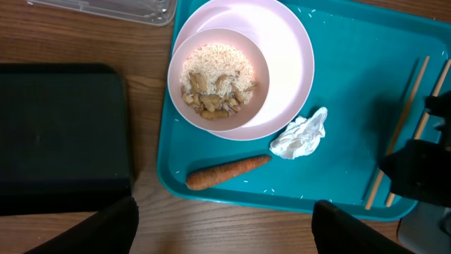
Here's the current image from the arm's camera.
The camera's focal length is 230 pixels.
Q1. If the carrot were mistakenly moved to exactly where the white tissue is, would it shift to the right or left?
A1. right

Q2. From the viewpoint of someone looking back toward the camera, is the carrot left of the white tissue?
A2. no

